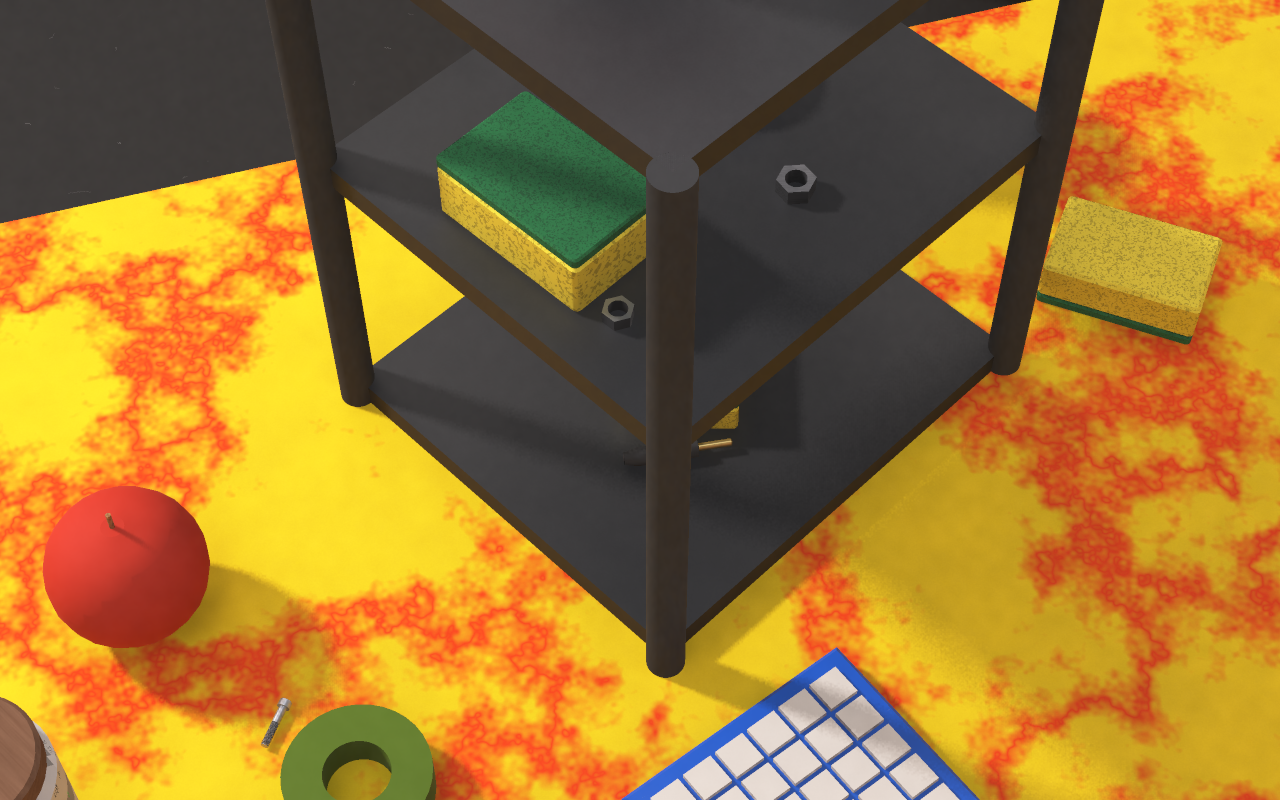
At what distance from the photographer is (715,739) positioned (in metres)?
1.026

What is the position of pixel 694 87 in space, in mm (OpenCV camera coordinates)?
(20, -114, 802)

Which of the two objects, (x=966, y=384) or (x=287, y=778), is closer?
(x=287, y=778)

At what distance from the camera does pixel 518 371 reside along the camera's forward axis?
1.151 meters

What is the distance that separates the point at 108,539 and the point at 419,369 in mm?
201

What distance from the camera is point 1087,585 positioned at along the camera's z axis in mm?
1090

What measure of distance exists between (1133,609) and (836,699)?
0.162 metres

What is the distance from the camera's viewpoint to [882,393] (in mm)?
1142

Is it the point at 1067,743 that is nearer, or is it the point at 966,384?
the point at 1067,743

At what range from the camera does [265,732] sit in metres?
1.044

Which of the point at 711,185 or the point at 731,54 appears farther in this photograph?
the point at 711,185

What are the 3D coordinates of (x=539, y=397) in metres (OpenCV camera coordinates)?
(-0.052, -0.001, 1.141)

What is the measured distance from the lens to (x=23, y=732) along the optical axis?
938 mm

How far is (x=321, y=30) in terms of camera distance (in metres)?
2.232

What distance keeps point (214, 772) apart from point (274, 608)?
3.57 inches

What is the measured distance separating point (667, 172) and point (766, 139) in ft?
0.808

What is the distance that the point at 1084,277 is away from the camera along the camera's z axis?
3.826ft

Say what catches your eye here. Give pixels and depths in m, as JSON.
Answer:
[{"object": "nut", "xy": [799, 177], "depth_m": 0.998}, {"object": "sponge", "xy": [547, 199], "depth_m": 0.947}]
